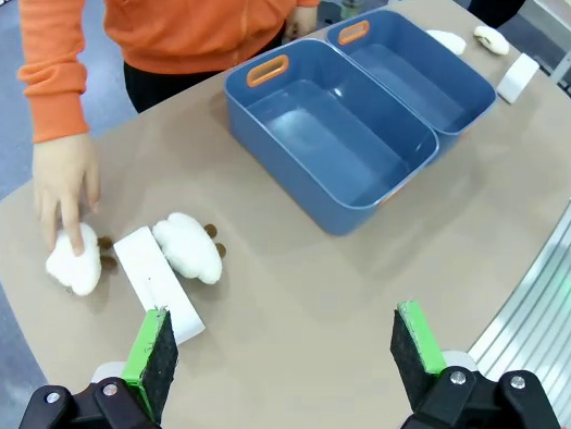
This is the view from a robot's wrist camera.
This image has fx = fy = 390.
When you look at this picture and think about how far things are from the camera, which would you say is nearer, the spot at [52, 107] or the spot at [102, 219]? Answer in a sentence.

In the depth comparison of the spot at [52, 107] and the spot at [102, 219], the closer one is the spot at [52, 107].

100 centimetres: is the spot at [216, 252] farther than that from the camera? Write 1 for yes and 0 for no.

0

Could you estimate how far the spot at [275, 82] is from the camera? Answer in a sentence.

In camera coordinates, the spot at [275, 82] has a depth of 62.0 centimetres.

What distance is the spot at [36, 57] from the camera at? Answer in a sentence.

From the viewpoint of this photo, the spot at [36, 57] is 37.8 centimetres away.

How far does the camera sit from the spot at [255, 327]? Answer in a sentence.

In camera coordinates, the spot at [255, 327] has a depth of 47.0 centimetres.

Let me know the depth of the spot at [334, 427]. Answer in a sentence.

The camera sees the spot at [334, 427] at a depth of 42.1 centimetres.

